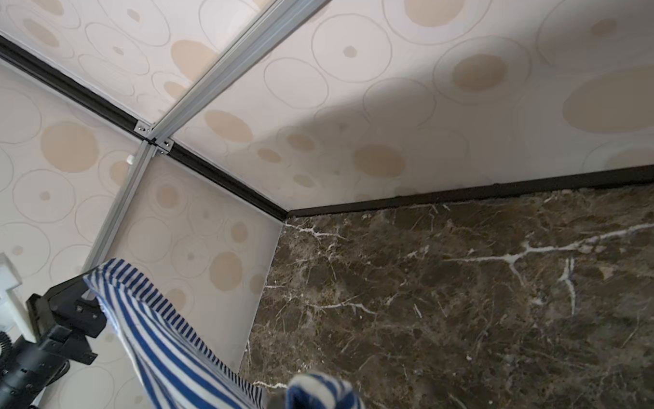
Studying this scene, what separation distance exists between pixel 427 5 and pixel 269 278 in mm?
705

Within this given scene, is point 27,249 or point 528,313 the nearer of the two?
point 528,313

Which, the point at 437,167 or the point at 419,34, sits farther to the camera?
the point at 437,167

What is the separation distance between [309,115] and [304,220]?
37.0 centimetres

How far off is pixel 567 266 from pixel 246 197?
2.385ft

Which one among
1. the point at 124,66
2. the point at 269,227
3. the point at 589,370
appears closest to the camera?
the point at 589,370

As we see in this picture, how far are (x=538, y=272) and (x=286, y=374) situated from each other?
1.679ft

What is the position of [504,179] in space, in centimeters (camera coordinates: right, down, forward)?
(29.9, -3.7, 59.6)

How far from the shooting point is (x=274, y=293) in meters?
0.85

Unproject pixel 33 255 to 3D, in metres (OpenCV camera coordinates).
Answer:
(-0.591, 0.095, 0.585)

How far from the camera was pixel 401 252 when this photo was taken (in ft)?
2.11

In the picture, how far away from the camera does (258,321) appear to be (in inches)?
33.30

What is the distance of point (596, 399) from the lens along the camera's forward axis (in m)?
0.39

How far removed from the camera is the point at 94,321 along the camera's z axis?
1.183 ft

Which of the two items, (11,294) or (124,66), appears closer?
(11,294)

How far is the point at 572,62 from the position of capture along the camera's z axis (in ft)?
1.26

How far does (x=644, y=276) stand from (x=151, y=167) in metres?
0.89

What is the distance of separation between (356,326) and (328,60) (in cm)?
44.7

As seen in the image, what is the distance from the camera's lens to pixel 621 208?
452 millimetres

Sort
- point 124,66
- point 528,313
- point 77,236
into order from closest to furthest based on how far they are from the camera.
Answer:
point 528,313, point 124,66, point 77,236

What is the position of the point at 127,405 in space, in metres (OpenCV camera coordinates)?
(-0.460, 0.431, 0.673)

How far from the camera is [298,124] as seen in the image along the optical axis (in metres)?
0.60

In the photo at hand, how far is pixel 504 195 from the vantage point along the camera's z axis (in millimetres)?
574
